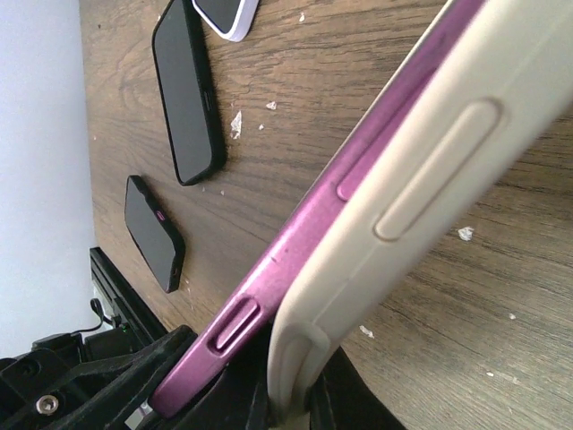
> does pixel 465,284 exceed 97 millimetres in distance from the camera
Write 1 for yes and 0 for no.
1
> does pixel 190,269 exceed 180 millimetres in distance from the camera
Write 1 for yes and 0 for no.
1
> does pixel 511,314 exceed 90 millimetres in distance from the camera
Write 1 for yes and 0 for no.
1
> does pixel 555,389 exceed 58 millimetres in distance from the camera
Write 1 for yes and 0 for no.
1
> does pixel 139,138 exceed 200 millimetres in distance from the camera
Write 1 for yes and 0 for no.
1
> does pixel 464,264 exceed 260 millimetres in distance from the camera
Write 1 for yes and 0 for no.
0
> Pixel 469,349 is how far from the camera? [millimeters]
roughly 146 millimetres
